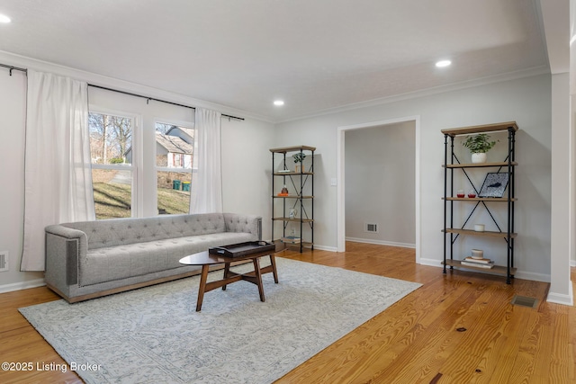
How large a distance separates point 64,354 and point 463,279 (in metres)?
4.10

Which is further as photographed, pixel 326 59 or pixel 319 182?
pixel 319 182

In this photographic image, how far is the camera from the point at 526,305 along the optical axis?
3113mm

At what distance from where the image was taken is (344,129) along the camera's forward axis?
573 cm

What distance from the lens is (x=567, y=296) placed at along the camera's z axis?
123 inches

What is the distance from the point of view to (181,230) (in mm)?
4707

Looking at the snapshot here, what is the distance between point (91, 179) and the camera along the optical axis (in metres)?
4.00

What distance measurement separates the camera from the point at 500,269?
12.9 feet

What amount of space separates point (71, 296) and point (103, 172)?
70.0 inches

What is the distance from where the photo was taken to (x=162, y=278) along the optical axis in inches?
150

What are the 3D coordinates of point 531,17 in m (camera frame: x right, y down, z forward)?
(2.02, -1.45, 2.71)

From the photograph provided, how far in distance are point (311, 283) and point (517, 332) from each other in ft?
6.42

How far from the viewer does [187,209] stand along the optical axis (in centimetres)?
530

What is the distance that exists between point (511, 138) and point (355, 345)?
3.19 metres

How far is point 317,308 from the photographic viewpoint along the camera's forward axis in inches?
120

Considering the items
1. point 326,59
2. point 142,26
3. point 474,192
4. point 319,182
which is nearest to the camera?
point 142,26

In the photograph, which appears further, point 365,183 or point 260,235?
point 365,183

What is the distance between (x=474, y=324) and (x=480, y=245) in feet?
6.31

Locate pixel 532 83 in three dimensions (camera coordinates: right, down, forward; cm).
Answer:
(296, -132, 395)

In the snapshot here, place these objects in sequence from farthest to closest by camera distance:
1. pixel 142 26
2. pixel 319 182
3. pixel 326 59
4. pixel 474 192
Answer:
pixel 319 182 → pixel 474 192 → pixel 326 59 → pixel 142 26

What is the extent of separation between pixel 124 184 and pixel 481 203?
4.80m

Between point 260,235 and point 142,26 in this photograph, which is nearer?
point 142,26

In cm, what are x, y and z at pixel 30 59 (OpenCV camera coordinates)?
(-283, -145, 358)
